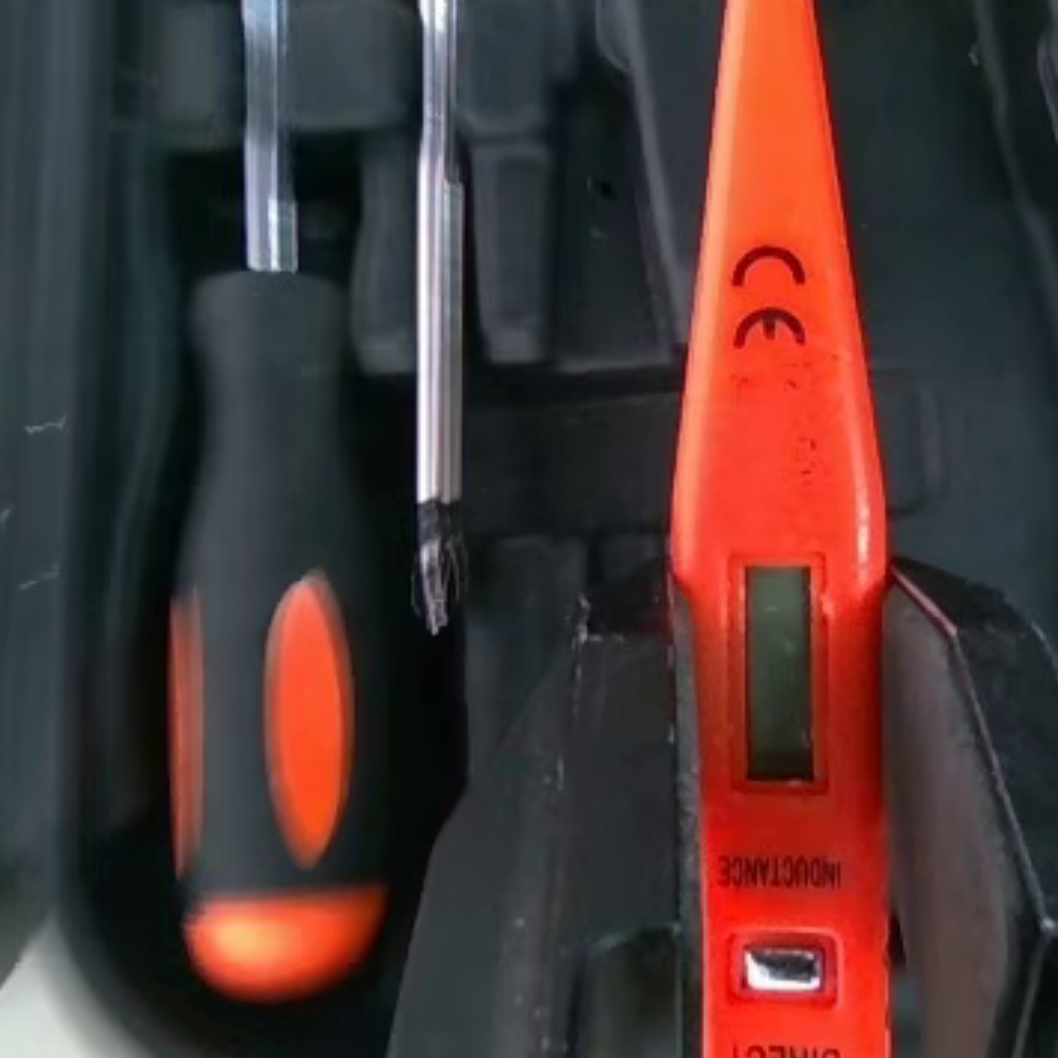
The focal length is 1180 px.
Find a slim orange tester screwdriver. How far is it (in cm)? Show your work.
Position in the image: (767, 502)
Edges: (672, 517), (886, 517)
Size in pixels = 886 - 672 = 214 px
Actual size ≈ 1.7 cm
Distance from the camera = focal length * actual size / size in pixels = 1180 * 1.7 / 214 = 9.4 cm
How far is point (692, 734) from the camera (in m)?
0.072
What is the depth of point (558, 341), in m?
0.150
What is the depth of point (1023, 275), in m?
0.157
